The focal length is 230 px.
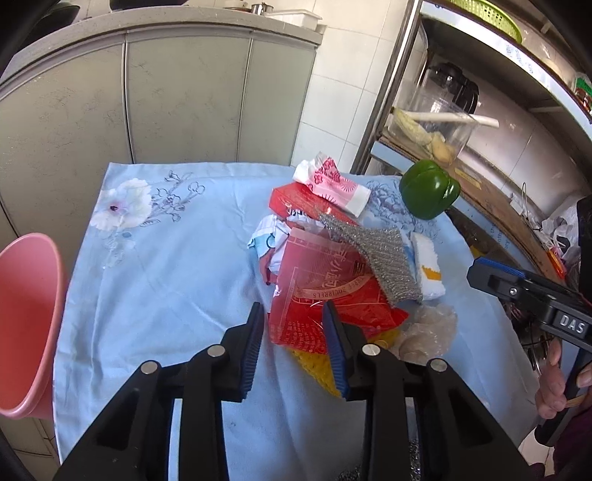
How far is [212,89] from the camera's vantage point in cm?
52.0

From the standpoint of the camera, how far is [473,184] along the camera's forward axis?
44.6 cm

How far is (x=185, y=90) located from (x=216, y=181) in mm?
459

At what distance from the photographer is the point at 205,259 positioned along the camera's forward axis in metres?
0.191

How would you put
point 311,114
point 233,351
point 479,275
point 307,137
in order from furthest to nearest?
point 307,137 → point 311,114 → point 479,275 → point 233,351

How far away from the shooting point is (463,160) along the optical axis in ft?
2.049

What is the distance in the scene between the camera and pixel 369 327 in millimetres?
117

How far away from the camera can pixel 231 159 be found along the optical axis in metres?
0.795

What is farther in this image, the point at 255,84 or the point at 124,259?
the point at 255,84

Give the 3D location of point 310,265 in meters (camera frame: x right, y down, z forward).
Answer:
(0.011, 0.010, 0.161)

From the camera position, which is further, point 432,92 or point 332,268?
point 432,92

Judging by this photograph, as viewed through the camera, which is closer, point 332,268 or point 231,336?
point 231,336

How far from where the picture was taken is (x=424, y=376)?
0.063 meters

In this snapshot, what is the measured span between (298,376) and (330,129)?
1013 millimetres

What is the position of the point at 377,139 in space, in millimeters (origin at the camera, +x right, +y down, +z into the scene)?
(194, -260, 461)

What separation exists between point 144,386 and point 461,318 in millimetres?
289

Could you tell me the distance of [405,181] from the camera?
0.320 metres

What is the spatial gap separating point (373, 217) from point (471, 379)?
23.6cm

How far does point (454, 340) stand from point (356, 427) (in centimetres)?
14.4

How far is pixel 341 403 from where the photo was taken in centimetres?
13.4

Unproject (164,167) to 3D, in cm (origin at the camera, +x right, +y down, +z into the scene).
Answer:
(-16.9, -10.9, 24.9)

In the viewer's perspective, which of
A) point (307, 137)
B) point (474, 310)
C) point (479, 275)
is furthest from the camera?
point (307, 137)
